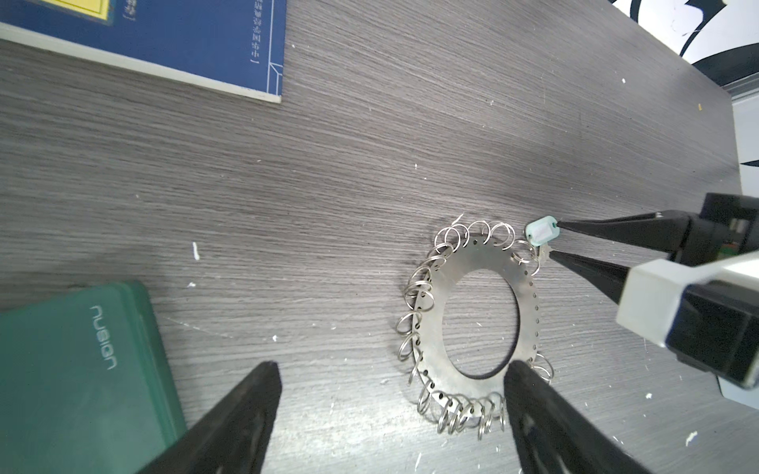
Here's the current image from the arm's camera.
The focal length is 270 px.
If you covered the half of the photo that doesn't show the part of the green case at <91, 410>, which half would stay visible, left or right? left
If only the left half of the picture were blacked out, would the green case at <91, 410> be mostly blacked out too? yes
